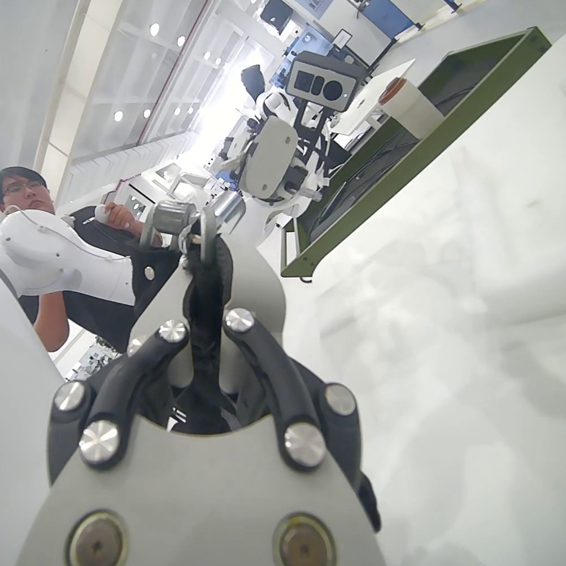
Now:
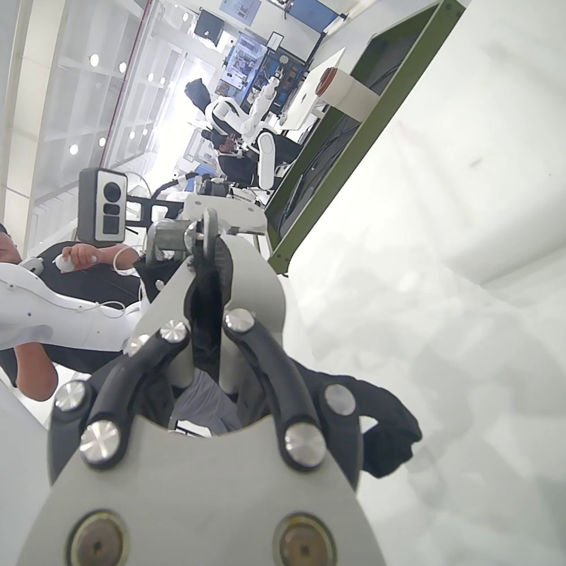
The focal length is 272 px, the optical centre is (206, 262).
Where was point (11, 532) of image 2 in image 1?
[15, 460]
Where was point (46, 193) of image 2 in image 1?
[84, 154]
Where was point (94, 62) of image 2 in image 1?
[153, 32]
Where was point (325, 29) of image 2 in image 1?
[397, 36]
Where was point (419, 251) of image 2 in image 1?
[457, 280]
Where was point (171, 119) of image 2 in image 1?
[219, 102]
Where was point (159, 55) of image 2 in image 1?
[220, 34]
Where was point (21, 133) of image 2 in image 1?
[71, 91]
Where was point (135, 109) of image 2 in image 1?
[185, 86]
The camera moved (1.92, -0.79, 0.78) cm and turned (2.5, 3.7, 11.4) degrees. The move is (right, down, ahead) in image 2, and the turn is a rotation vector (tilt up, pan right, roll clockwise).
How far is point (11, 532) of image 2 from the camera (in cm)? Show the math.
Same point in image 1: (15, 460)
Lens distortion: too large to triangulate
Depth ~ 22.9 cm
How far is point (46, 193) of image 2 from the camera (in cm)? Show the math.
Same point in image 1: (84, 154)
Lens distortion: small
Corrected for the turn = (84, 154) rotated by (-2.5, -3.7, -11.4) degrees = (46, 192)
Parallax in y = 192 - 193 = -1 px, too small to triangulate
Depth ~ 554.6 cm
